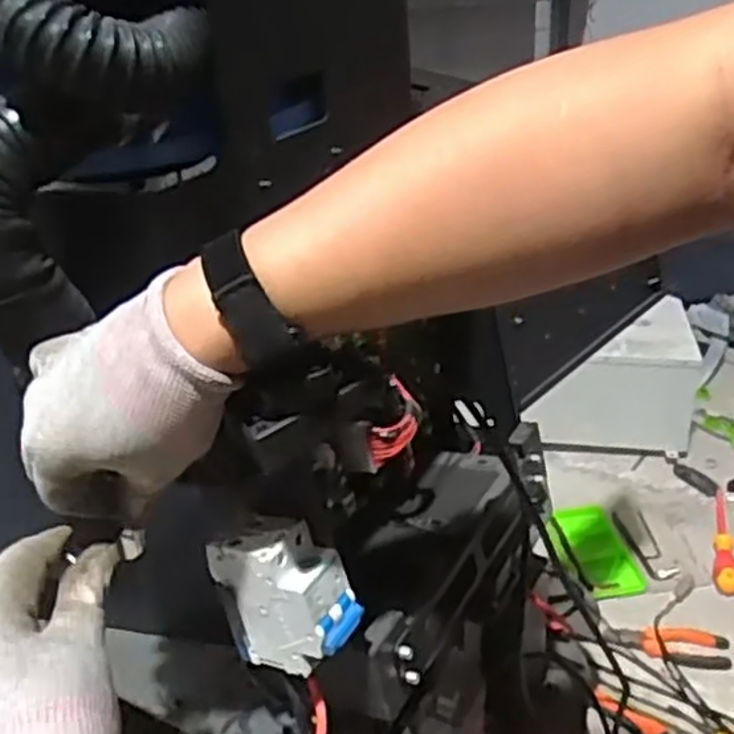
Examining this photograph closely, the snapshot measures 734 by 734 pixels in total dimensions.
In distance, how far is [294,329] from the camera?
1.174 ft

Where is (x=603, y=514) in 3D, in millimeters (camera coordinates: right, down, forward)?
(374, 233, 1332)

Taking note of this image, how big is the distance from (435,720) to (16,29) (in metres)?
0.62

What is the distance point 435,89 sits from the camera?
6.639 ft

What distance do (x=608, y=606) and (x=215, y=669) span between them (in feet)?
2.43

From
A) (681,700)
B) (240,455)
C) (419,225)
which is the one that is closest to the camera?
(419,225)

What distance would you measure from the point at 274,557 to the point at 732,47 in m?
0.32

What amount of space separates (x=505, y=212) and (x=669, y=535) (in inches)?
42.86

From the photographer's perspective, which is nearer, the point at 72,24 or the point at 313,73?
the point at 72,24

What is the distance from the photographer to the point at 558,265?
36.4 cm

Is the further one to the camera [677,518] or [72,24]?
[677,518]

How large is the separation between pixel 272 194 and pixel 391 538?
0.855 feet

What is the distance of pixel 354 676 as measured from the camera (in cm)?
52.5

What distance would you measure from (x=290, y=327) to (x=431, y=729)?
1.685 ft

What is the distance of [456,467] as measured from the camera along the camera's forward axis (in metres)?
0.69

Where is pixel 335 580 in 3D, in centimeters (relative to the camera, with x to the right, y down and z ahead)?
(-1.7, 11.7, 46.2)

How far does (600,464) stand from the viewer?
1472 mm

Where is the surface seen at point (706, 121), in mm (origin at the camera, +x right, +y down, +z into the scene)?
(134, -97, 326)

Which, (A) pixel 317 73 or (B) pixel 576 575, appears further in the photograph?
(B) pixel 576 575

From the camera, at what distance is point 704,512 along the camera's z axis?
135.1 cm

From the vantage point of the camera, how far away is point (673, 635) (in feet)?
3.69

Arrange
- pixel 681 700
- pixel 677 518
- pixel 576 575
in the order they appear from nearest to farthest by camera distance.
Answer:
pixel 681 700 < pixel 576 575 < pixel 677 518

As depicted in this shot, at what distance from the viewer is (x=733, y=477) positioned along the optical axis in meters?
1.42
